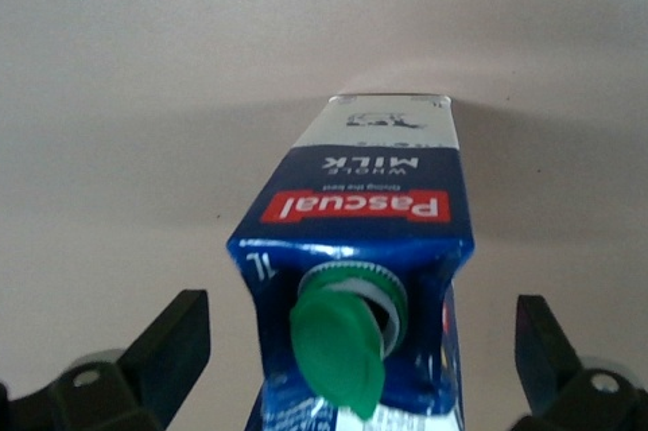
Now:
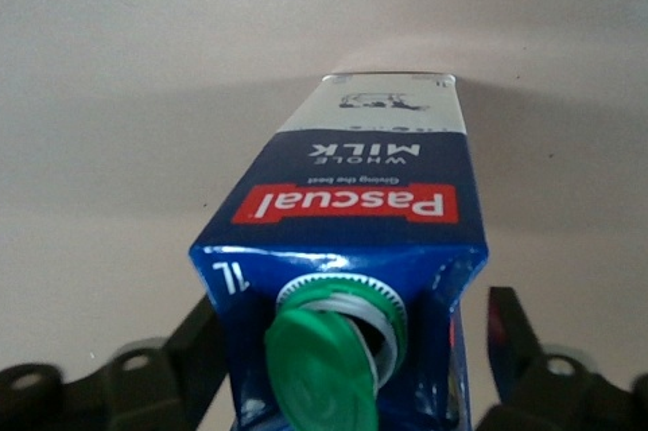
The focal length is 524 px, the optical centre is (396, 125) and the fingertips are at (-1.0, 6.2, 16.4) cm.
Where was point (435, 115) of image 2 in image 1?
[432, 132]
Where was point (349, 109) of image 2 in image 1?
[355, 127]
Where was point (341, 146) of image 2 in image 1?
[350, 159]
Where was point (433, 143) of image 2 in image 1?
[429, 156]
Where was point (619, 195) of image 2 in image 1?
[606, 207]
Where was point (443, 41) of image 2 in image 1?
[440, 65]
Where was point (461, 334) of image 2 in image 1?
[453, 314]
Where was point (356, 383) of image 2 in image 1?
[367, 353]
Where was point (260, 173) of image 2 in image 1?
[281, 181]
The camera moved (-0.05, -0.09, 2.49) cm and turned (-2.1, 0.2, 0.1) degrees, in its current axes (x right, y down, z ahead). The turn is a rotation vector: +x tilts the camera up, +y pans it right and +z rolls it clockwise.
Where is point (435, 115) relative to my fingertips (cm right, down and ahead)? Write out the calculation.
Same point in image 1: (432, 132)
Lens distortion: small
Without the rotation = (432, 132) rotated by (2.1, -0.2, -0.1) degrees = (430, 113)
Shift in x = 430 - 435 = -5 px, too small to triangulate
Estimated depth ≈ 21.2 cm
Right of the camera = (x - centre x) * depth / focal length = (435 - 396) * 21.2 / 524 = 1.6 cm
Down from the camera = (y - centre y) * depth / focal length = (115 - 125) * 21.2 / 524 = -0.4 cm
Offset = (right, down, depth) - fingertips = (1.6, -0.4, 21.2) - (-1.0, 6.2, 16.4) = (2.6, -6.6, 4.8) cm
Between the fingers? no
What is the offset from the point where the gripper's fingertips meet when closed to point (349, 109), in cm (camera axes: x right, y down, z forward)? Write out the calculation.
Same point in image 1: (355, 127)
Lens distortion: small
Without the rotation = (355, 127) rotated by (2.1, -0.2, -0.1) degrees = (353, 108)
Shift in x = 353 - 349 = 4 px, too small to triangulate
Estimated depth ≈ 22.1 cm
Right of the camera = (x - centre x) * depth / focal length = (349 - 396) * 22.1 / 524 = -2.0 cm
Down from the camera = (y - centre y) * depth / focal length = (109 - 125) * 22.1 / 524 = -0.7 cm
Offset = (right, down, depth) - fingertips = (-2.0, -0.7, 22.1) - (-1.0, 6.2, 16.4) = (-1.0, -6.9, 5.7) cm
Between the fingers? no
